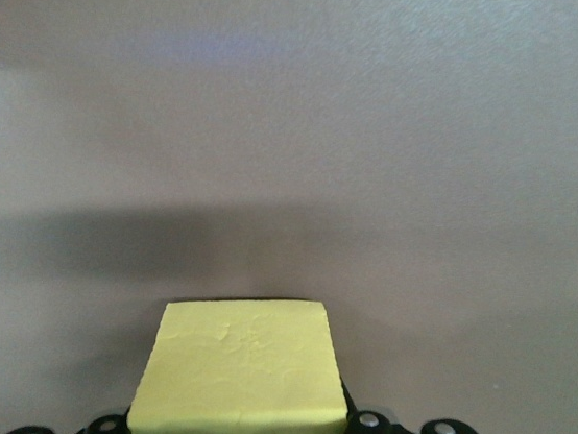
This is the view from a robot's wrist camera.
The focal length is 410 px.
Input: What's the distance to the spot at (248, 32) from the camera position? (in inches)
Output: 6 inches
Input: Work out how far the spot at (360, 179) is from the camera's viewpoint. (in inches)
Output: 6 inches
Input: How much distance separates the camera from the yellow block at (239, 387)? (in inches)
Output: 4 inches
